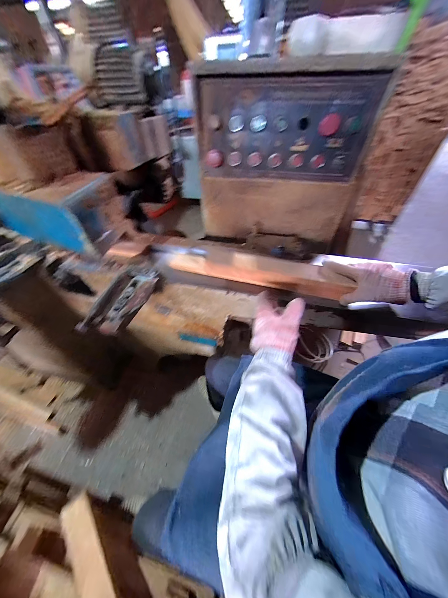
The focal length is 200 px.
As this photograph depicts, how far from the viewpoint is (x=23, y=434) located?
1.022m

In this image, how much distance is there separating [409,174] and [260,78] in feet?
6.810

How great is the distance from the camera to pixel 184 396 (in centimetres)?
113.5

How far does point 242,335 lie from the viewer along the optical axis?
39.23 inches

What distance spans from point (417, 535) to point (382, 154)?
2211 millimetres

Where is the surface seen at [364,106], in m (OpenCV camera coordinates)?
(0.313, -0.427, 0.442)

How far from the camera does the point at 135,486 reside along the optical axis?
2.885 feet

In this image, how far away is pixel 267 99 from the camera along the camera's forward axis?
474 mm

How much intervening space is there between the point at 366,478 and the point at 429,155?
8.482 ft

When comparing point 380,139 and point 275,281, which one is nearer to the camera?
point 275,281

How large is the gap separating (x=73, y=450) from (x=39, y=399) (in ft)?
1.269

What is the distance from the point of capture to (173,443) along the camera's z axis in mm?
1011

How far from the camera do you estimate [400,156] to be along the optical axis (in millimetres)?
1580

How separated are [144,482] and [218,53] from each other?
330.9 cm

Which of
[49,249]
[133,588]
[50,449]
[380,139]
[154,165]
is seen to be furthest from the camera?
[380,139]

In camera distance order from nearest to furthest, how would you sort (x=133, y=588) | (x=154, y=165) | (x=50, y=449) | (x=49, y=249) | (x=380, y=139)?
(x=133, y=588) < (x=49, y=249) < (x=154, y=165) < (x=50, y=449) < (x=380, y=139)

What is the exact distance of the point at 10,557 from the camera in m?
0.411

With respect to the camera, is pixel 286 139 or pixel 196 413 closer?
pixel 286 139

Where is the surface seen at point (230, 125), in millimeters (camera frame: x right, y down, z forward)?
(16, -450, 516)

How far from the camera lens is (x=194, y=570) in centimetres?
38.7

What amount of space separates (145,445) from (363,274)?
1.183m

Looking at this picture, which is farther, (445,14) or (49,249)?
(445,14)

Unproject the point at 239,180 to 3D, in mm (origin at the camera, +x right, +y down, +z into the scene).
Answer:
(47, -358, 599)
